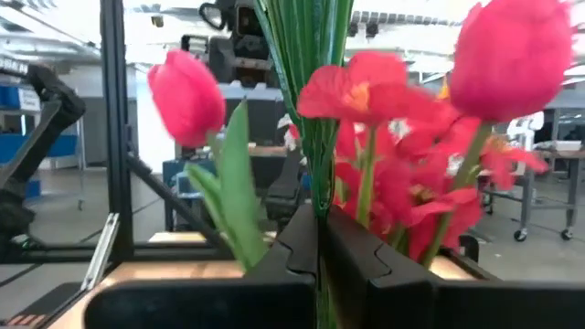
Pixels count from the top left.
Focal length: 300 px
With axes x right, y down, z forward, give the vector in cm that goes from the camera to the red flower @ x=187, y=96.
[-4.7, -3.1, 12.9]

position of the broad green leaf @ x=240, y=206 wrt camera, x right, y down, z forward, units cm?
[-2.3, 1.7, 12.6]

